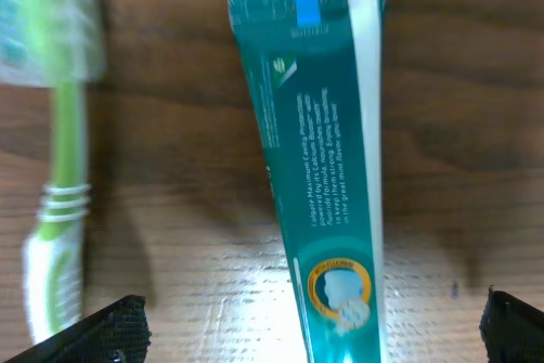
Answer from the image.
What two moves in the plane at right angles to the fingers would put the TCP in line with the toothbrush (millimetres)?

left by 47 mm and up by 73 mm

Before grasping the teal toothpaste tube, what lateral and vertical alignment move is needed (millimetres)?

right by 1 mm and up by 69 mm

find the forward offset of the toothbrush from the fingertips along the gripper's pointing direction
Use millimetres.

5 mm

